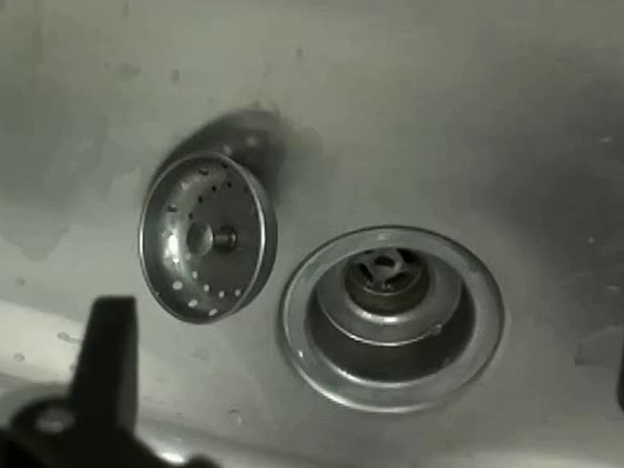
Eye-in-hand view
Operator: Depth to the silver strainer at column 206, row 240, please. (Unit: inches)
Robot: Estimated at 17.4 in.
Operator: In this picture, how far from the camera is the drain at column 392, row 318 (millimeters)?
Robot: Estimated at 494 mm.
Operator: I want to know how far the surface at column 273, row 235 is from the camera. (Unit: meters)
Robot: About 0.425 m.
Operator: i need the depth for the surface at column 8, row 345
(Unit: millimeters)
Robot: Estimated at 493 mm.
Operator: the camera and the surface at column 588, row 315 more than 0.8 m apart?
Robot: no
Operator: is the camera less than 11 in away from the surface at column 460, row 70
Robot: no
